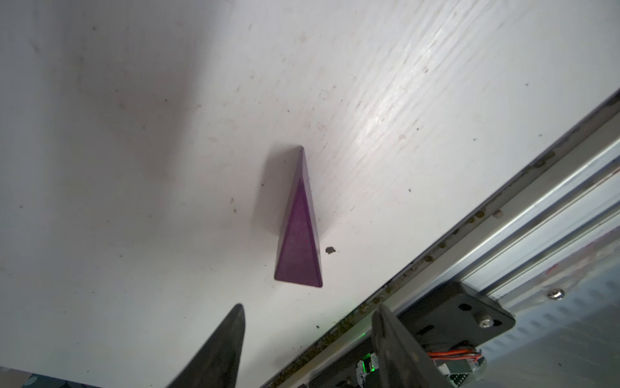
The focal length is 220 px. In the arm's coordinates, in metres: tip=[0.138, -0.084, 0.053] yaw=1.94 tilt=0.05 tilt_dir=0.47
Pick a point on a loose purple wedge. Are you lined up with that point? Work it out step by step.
Loose purple wedge: at (298, 235)
Going straight down, the gripper lands at: (308, 278)
Offset right in the picture: about -0.005 m
Offset up in the picture: about 0.027 m
Picture right, in the arm's axes = (cos(yaw), sin(yaw)) = (cos(1.94), sin(1.94)) = (-0.361, 0.933)
Picture up, in the arm's axes = (-sin(yaw), cos(yaw)) = (-0.933, -0.361)
Move = offset right * picture right + offset up * picture up = -0.005 * (-0.361, 0.933) + 0.027 * (-0.933, -0.361) = (-0.023, -0.014) m
New position = tip + move = (0.138, -0.084) + (-0.023, -0.014) = (0.115, -0.098) m
Distance to move = sqrt((-0.023)^2 + (-0.014)^2) = 0.027 m
Lined up (within 0.02 m)? 0.027 >= 0.02, so no
